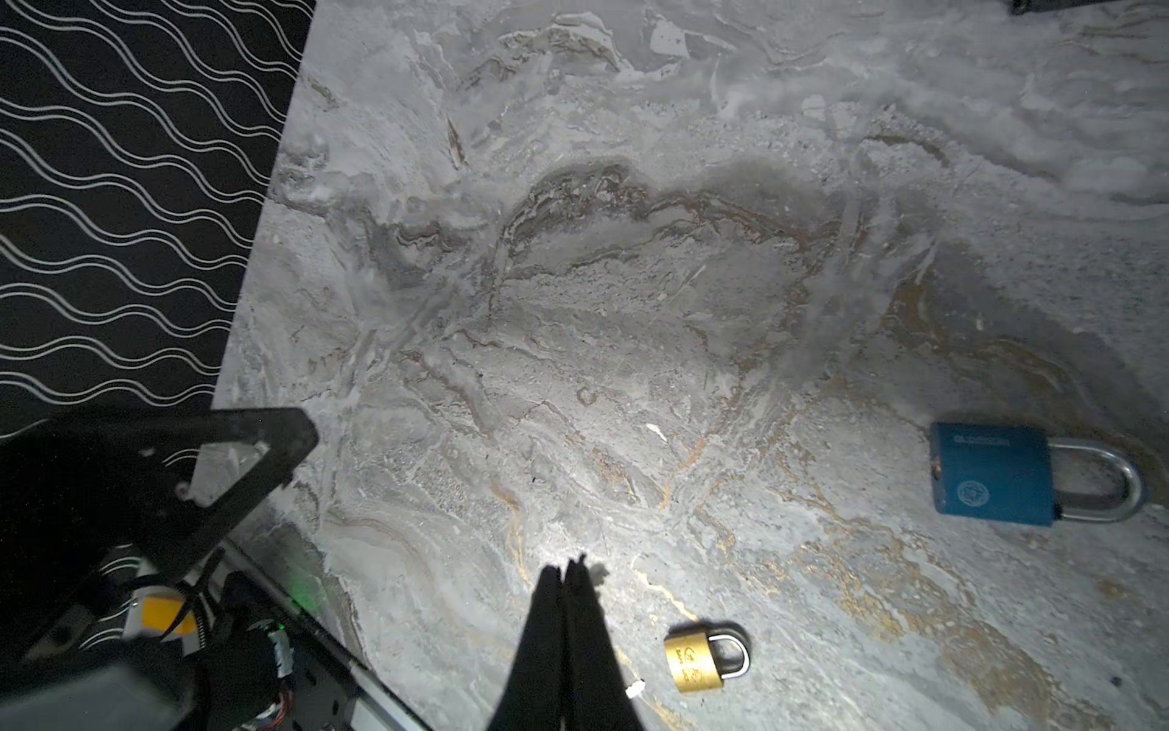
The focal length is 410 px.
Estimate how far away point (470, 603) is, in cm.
29.3
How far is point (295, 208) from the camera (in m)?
0.460
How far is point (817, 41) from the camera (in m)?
0.236
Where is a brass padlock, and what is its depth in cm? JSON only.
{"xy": [696, 671], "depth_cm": 21.4}
